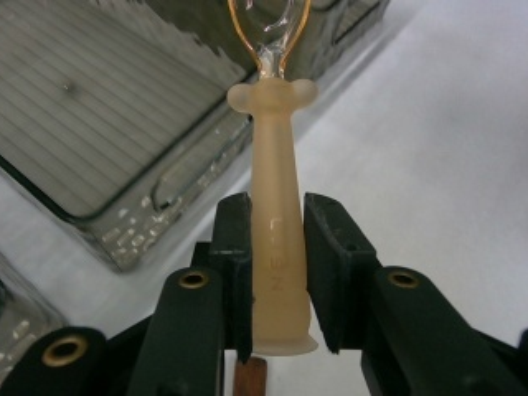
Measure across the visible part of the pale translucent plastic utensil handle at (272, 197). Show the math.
Actual size ~ 6.7 cm
Endpoints: (272, 78), (272, 353)
Size in the image = 353 - 78 = 275 px
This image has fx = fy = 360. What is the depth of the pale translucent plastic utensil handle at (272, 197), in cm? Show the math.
Distance = focal length * actual size / size in the image = 360 * 6.7 / 275 = 8.8 cm
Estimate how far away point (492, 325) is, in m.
0.21
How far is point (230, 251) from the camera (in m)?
0.07
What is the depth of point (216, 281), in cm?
6.7
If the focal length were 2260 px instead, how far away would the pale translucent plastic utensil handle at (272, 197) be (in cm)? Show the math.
Distance = focal length * actual size / size in the image = 2260 * 6.7 / 275 = 55.1 cm
